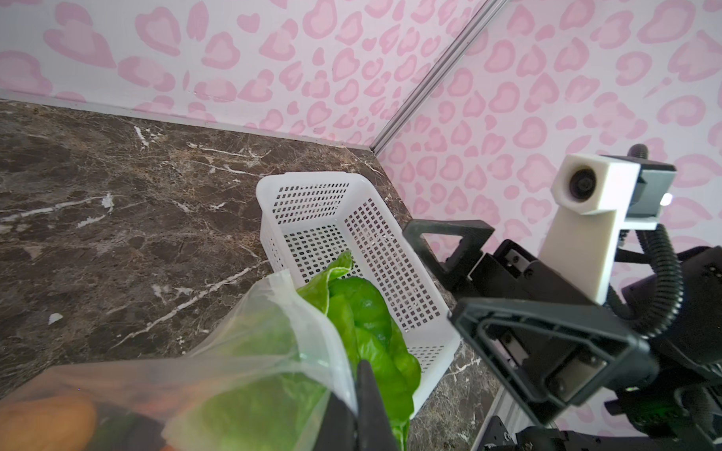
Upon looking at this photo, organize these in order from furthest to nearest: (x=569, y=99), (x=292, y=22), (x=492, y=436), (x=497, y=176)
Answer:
(x=497, y=176), (x=569, y=99), (x=492, y=436), (x=292, y=22)

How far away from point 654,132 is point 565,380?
66.9 cm

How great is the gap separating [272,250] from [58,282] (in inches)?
9.01

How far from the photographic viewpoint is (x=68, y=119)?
1.169 feet

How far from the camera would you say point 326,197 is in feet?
1.642

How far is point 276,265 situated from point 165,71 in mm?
353

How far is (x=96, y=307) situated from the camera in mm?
278

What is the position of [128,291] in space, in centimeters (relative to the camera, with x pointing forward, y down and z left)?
(30.2, 7.1, 27.2)

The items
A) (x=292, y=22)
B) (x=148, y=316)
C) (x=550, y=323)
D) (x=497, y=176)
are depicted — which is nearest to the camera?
(x=550, y=323)

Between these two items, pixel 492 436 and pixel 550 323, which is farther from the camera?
pixel 492 436

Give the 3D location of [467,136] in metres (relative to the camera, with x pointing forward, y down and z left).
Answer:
(0.763, -0.236, -0.299)

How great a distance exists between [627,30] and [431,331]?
2.236 feet

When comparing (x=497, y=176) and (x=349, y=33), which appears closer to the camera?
(x=349, y=33)

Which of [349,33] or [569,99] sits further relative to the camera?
[569,99]

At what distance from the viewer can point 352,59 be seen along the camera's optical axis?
60.5 cm

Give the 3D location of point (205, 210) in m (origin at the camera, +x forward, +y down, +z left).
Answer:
(0.412, -0.022, 0.246)

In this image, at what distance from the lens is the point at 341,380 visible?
80 millimetres

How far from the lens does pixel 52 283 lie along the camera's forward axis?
0.266 metres

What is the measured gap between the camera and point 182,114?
0.496 m

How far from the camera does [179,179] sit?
0.413 meters

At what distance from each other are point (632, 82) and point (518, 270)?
62.4 cm

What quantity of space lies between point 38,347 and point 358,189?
1.512 ft

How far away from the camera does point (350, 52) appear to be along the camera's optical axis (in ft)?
1.924
